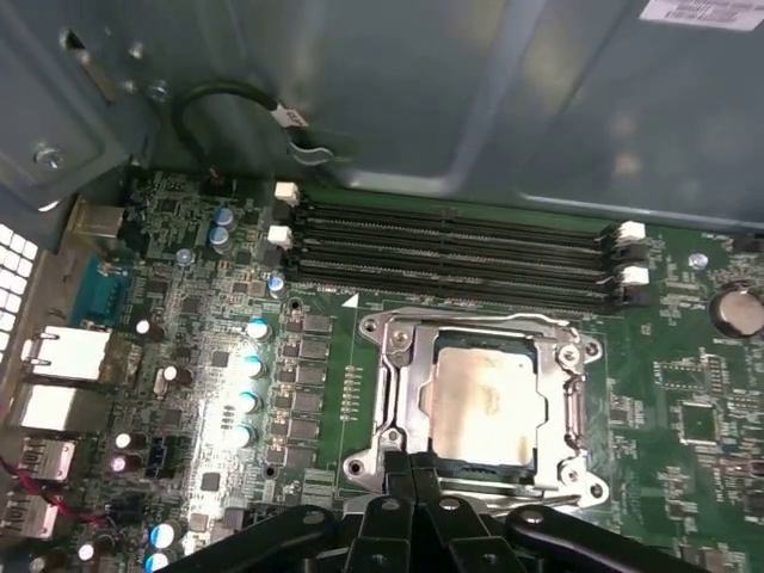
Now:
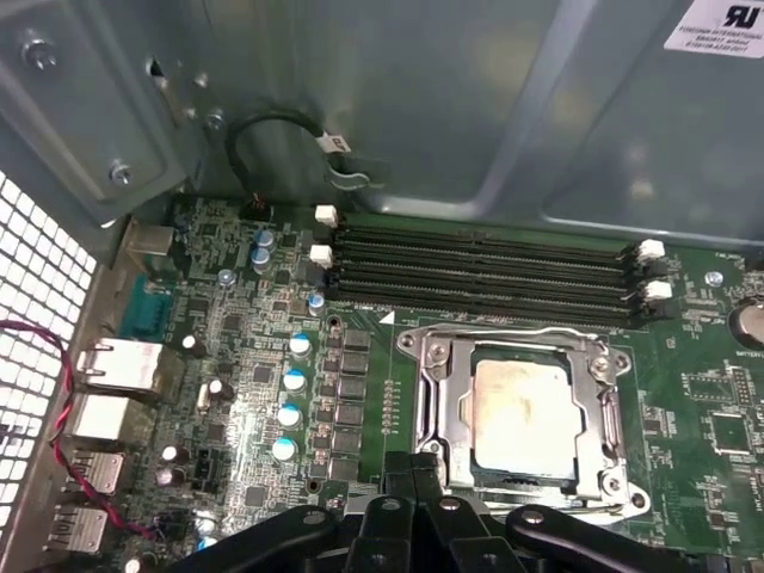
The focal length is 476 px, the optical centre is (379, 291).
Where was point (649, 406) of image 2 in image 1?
[618, 395]
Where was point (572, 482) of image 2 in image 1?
[530, 473]
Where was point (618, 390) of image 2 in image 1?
[586, 379]
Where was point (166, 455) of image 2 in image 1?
[119, 442]
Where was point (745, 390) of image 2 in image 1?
[718, 379]
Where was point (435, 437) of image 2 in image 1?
[393, 425]
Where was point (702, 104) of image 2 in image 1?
[686, 80]
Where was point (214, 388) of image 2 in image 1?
[168, 375]
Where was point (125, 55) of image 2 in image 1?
[30, 29]
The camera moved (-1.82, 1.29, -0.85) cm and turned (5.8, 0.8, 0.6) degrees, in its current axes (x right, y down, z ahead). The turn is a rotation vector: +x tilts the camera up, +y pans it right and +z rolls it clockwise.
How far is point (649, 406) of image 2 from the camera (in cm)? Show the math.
Match in image 1: (618, 395)
Lens distortion: small
Corrected for the turn = (618, 395) rotated by (-5.8, -0.8, -0.6) degrees = (618, 443)
Disparity in y = 443 - 406 = 37 px
Pixels from centre = 443 - 291 = 152 px
Depth = (focal length · move down - pixels from centre · move ahead) / disparity = (476 · 1.29 - 152 · (-0.85)) / 37 = (614.04 - (-129.2)) / 37 = 743.24 / 37 = 20.1 cm
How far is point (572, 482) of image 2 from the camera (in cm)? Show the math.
Match in image 1: (530, 473)
Lens distortion: small
Corrected for the turn = (530, 473) rotated by (-5.8, -0.8, -0.6) degrees = (532, 528)
Disparity in y = 528 - 482 = 46 px
Pixels from centre = 528 - 291 = 237 px
Depth = (focal length · move down - pixels from centre · move ahead) / disparity = (476 · 1.29 - 237 · (-0.85)) / 46 = (614.04 - (-201.45)) / 46 = 815.49 / 46 = 17.7 cm
